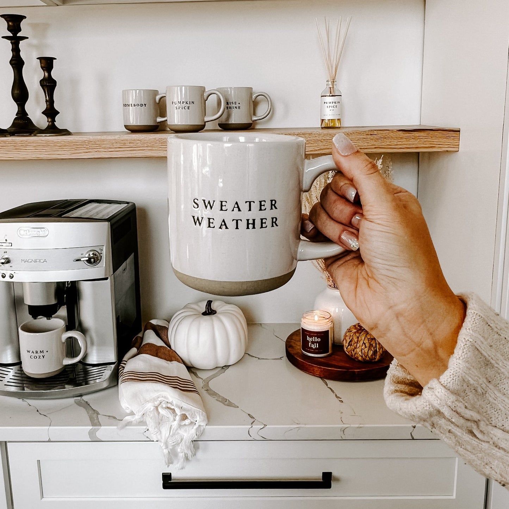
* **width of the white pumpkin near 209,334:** 0.5 feet.
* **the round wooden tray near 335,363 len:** 0.6 feet.
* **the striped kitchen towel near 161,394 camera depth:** 4.5 feet.
